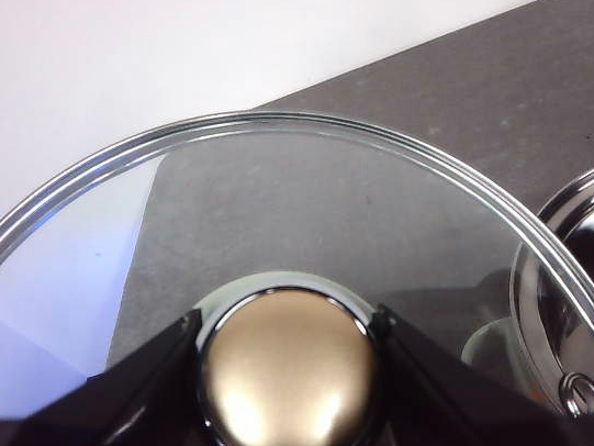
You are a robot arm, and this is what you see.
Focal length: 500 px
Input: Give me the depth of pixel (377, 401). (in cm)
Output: About 10.5 centimetres.
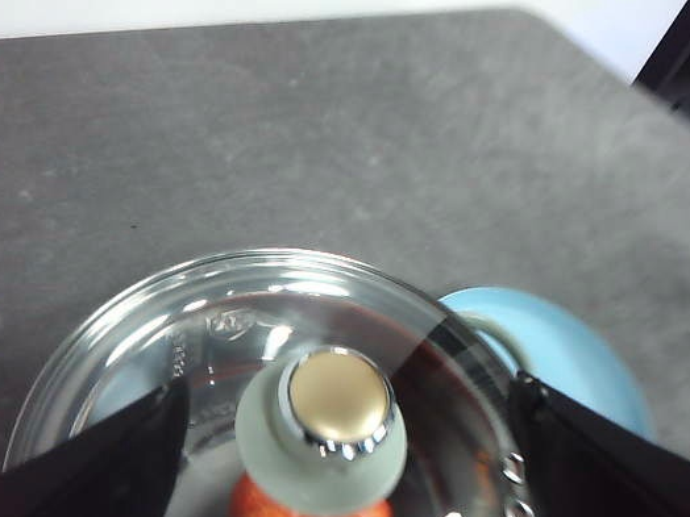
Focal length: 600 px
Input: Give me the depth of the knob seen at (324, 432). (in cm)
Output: About 21.6 centimetres.
